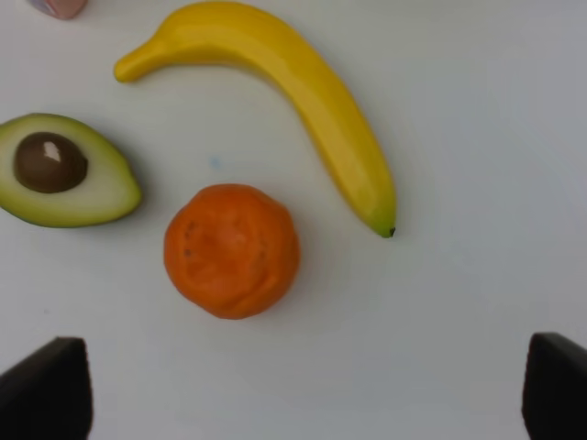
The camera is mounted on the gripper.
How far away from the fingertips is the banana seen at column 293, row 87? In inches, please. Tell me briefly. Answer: roughly 8.9 inches
